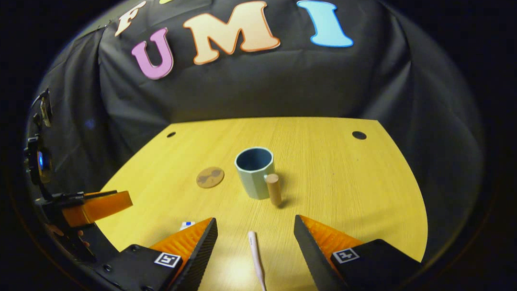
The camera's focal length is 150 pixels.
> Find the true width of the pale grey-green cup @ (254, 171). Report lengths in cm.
6.1cm.
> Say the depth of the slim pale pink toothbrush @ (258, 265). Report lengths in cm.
18.9cm.
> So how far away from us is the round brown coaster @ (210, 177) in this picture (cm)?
39.6cm.
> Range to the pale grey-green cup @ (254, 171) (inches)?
10.1in.
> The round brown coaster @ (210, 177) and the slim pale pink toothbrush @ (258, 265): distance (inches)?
10.9in.
